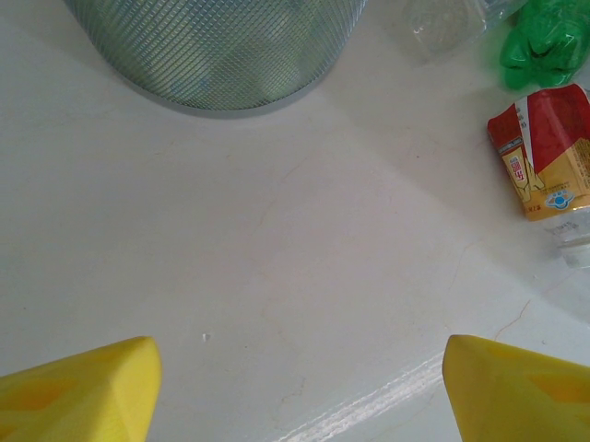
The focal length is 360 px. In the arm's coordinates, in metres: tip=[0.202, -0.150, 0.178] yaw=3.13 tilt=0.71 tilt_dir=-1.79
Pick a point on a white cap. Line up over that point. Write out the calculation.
White cap: pixel (576, 252)
Spot straight below the gripper: (261, 327)
Offset right in the picture ≈ 0.227 m
Offset up in the picture ≈ 0.050 m
Picture right, in the arm's axes = (cos(yaw), sin(yaw)) = (cos(3.13), sin(3.13)) = (-1.000, 0.012)
Picture up, in the arm's axes = (-sin(yaw), cos(yaw)) = (-0.012, -1.000)
Move = offset right · picture right + offset up · picture up = 0.227 · (-1.000, 0.012) + 0.050 · (-0.012, -1.000) = (-0.228, -0.047) m
Goal = tip + move = (0.202, -0.150) + (-0.228, -0.047) = (-0.026, -0.197) m
Distance to move = √((-0.228)² + (-0.047)²) = 0.233 m
Lined up already (within 0.02 m)? 0.233 ≥ 0.02, so no
